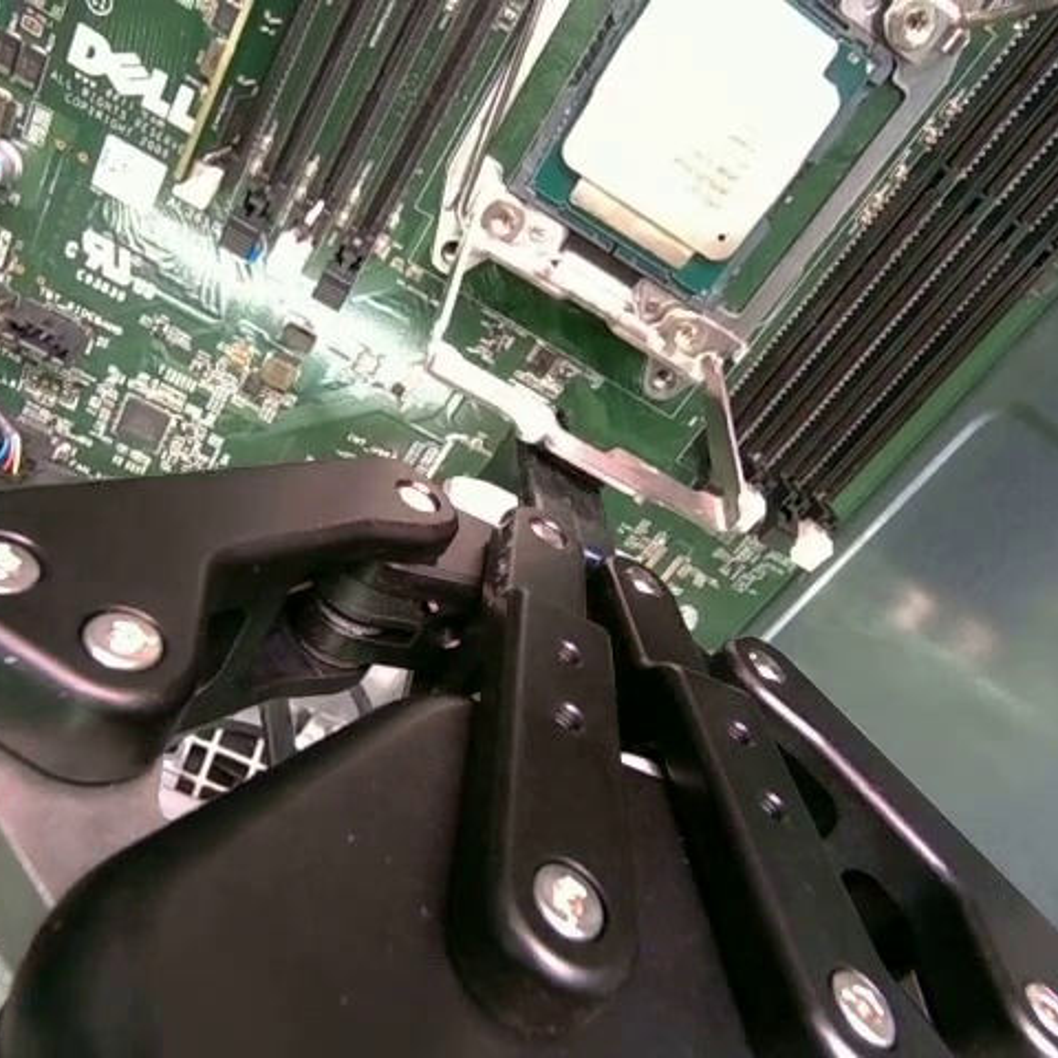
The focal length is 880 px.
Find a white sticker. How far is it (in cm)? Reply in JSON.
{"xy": [131, 175], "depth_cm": 18.1}
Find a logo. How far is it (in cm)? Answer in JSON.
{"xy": [91, 54], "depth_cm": 17.0}
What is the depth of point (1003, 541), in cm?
17.7
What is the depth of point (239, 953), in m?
0.055
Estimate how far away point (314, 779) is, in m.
0.072
